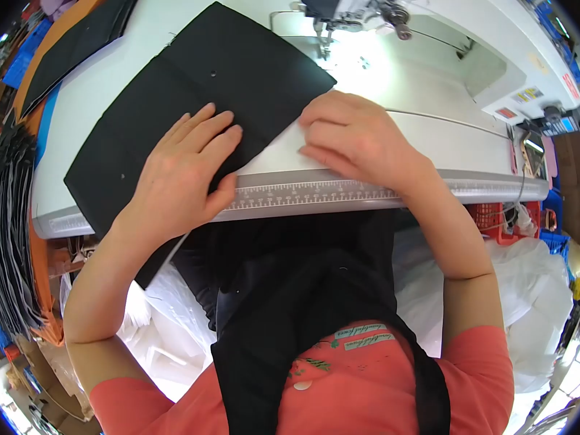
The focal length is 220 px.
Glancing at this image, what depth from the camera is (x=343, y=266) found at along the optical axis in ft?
1.237

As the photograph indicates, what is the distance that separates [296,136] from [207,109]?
0.102m

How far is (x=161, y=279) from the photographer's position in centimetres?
47.0

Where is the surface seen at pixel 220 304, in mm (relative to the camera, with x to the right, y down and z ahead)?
(-142, 177, 416)

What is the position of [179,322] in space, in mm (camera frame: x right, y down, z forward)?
(-271, 256, 453)

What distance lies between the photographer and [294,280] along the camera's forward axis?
1.037 ft

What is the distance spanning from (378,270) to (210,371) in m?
0.352

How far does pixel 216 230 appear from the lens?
1.537 feet

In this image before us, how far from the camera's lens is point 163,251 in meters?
0.220

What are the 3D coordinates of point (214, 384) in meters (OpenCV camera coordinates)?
(-0.077, 0.169, 0.170)

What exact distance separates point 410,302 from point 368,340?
328mm

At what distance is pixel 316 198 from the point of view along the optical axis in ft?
0.800

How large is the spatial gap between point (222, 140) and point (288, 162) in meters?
0.071

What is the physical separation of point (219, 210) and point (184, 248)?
374 mm

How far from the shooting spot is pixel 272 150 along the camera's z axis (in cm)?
22.7

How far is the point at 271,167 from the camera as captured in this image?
0.225 m

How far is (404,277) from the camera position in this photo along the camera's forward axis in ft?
1.780
